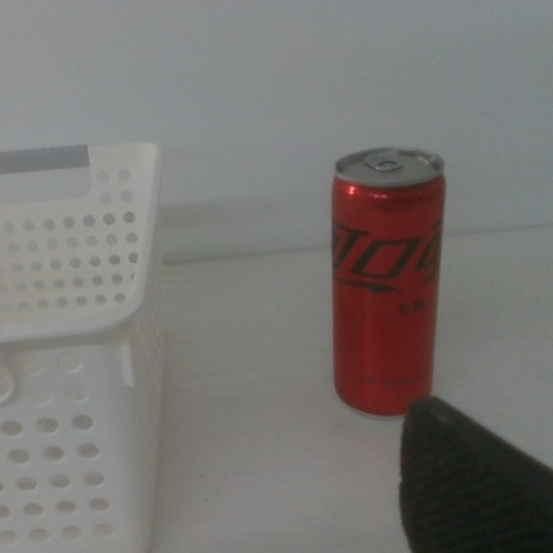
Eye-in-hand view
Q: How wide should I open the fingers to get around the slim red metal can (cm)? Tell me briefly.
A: The span of the slim red metal can from edge to edge is 5.3cm.
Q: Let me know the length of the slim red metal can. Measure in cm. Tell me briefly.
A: Measured end to end, the slim red metal can is approximately 14.9cm.
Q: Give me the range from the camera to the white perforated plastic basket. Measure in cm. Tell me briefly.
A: The camera sees the white perforated plastic basket at a depth of 53.5cm.
